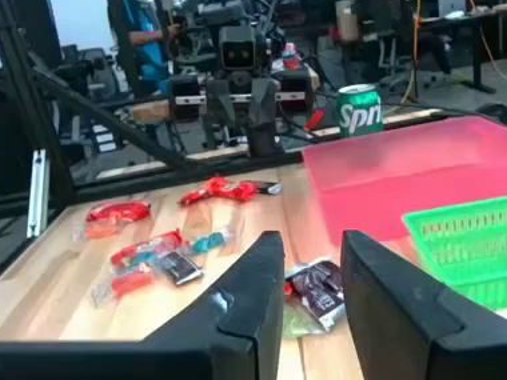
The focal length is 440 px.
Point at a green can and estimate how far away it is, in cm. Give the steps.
Pixel: (358, 115)
Endpoints: (354, 86), (362, 133)
Size in pixels = sqrt((362 - 354)^2 + (133 - 86)^2) = 48 px
Actual size: about 6.9 cm
Depth = focal length * actual size / size in pixels = 440 * 6.9 / 48 = 63.2 cm
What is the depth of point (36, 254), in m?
0.593
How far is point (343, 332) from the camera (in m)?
0.346
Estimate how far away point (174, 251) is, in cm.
51.3
